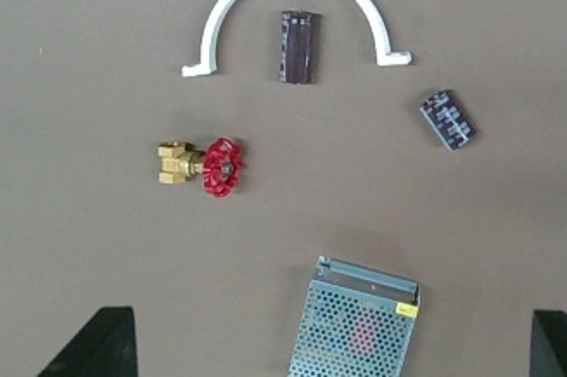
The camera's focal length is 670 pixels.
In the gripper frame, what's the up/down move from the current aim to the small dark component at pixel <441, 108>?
1.4 cm up
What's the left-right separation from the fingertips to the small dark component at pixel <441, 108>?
6.6 cm to the right
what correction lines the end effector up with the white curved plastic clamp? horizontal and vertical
2.0 cm to the right, 5.5 cm up
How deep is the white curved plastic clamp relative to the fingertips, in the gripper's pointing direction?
41.4 cm
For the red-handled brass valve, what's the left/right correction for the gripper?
12.7 cm to the left
